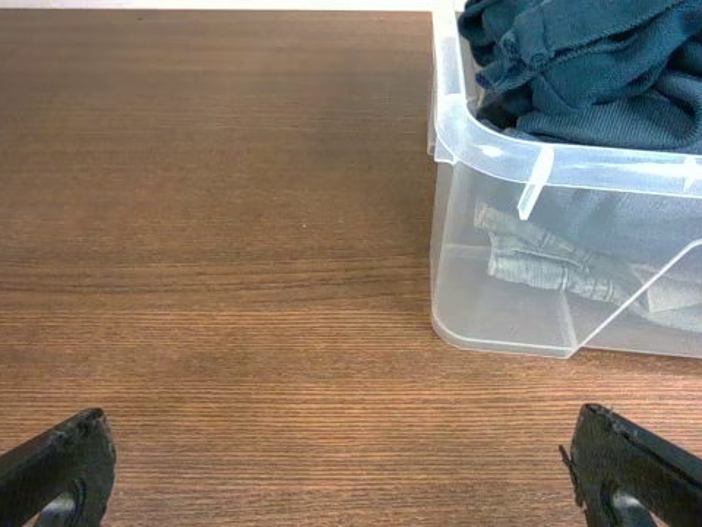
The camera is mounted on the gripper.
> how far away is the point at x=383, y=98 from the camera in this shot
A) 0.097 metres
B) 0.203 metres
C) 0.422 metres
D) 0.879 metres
C
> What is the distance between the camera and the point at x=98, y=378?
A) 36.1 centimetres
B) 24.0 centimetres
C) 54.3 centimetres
B
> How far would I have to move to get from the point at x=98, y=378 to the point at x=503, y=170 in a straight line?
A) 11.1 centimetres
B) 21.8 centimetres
B
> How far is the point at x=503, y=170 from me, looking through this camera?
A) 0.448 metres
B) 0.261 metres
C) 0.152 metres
C
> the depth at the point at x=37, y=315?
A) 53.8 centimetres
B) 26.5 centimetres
B
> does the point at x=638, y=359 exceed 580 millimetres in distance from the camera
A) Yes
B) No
B
